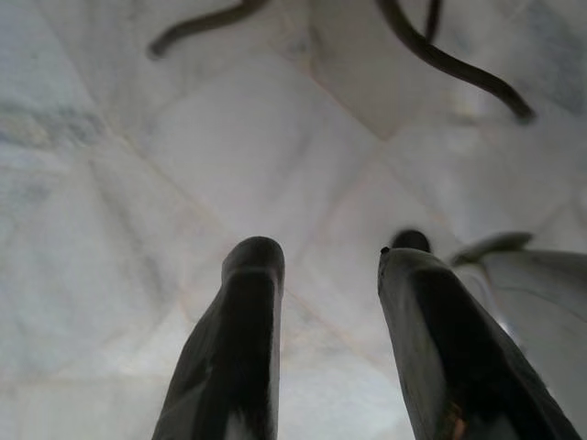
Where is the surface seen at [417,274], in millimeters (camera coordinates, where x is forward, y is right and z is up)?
(76, 25, -12)

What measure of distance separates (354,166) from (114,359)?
51.9cm

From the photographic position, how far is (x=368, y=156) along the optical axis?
1.937 feet

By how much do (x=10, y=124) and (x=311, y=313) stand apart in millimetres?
614

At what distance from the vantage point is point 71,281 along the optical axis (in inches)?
25.20

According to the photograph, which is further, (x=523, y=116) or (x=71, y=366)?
(x=71, y=366)

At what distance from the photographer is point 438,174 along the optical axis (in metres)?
0.578

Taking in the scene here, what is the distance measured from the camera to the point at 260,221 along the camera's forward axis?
0.606 meters

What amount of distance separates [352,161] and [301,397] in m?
0.387

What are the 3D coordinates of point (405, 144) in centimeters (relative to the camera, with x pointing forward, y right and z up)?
(58.4, 17.1, 11.4)

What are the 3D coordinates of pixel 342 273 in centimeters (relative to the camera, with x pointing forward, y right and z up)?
(59.2, 7.3, -8.9)

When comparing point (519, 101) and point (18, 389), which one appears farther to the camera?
point (18, 389)

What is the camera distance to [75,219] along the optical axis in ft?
2.092

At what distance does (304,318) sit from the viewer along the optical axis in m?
0.598

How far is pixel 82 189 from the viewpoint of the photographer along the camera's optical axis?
635mm

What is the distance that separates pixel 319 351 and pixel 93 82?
1.927 feet

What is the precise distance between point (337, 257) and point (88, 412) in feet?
1.661

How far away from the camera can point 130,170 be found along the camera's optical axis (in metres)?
0.626

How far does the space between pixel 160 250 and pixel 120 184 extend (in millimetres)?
132

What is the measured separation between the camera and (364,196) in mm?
590

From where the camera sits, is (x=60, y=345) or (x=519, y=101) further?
(x=60, y=345)
